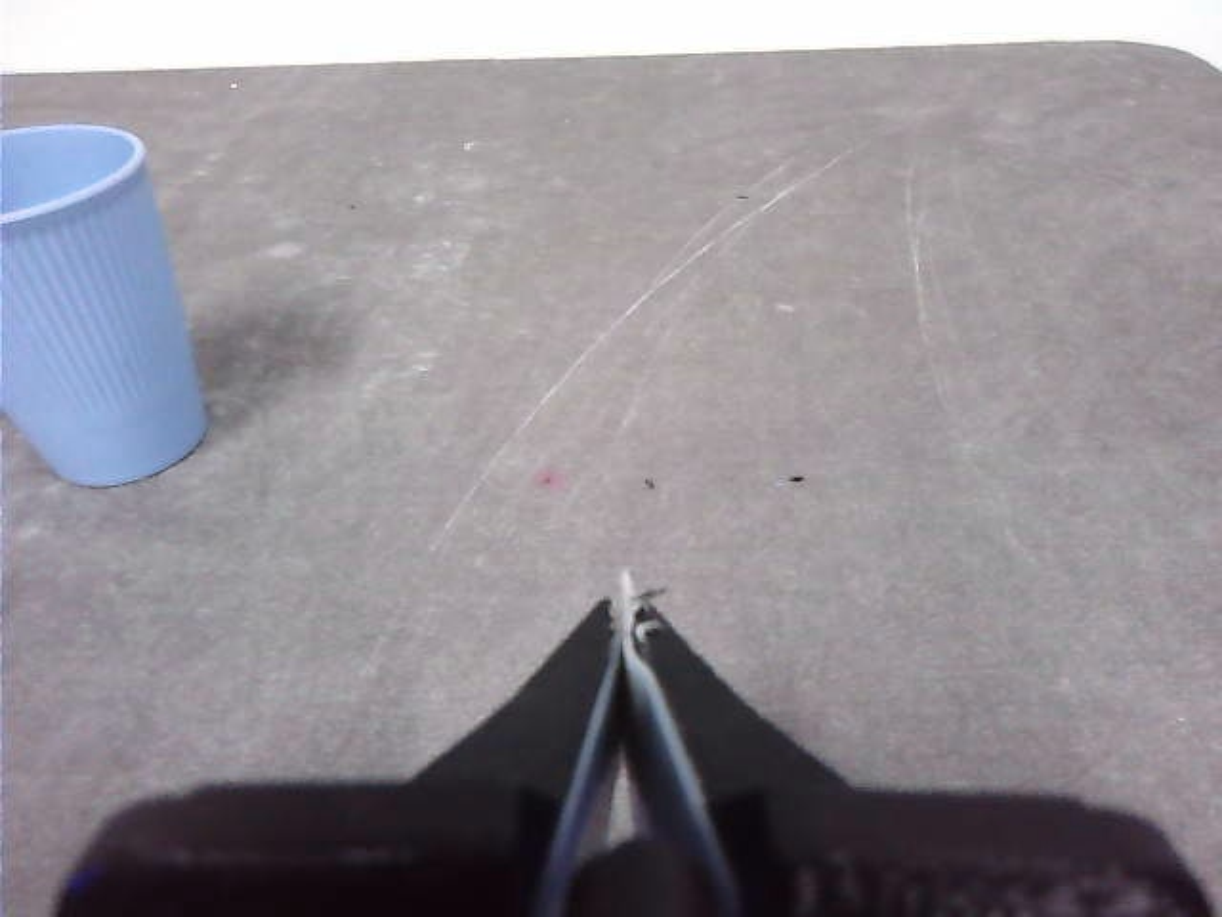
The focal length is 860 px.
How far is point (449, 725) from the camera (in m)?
0.234
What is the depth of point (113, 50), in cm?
69.4
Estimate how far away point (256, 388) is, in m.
0.356
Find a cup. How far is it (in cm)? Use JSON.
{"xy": [100, 381], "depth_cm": 26.4}
